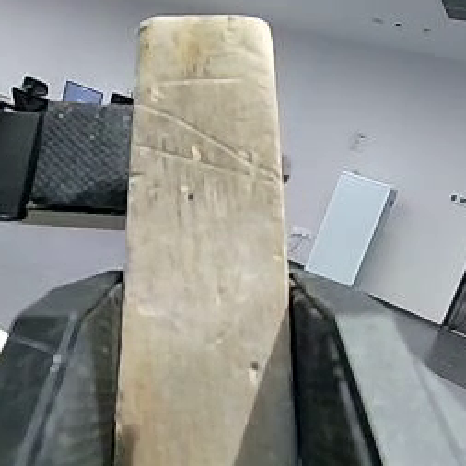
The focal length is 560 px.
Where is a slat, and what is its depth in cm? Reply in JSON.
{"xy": [201, 126], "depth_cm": 10.6}
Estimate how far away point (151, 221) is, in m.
0.100
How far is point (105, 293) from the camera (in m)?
0.091
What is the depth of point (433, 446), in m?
0.060
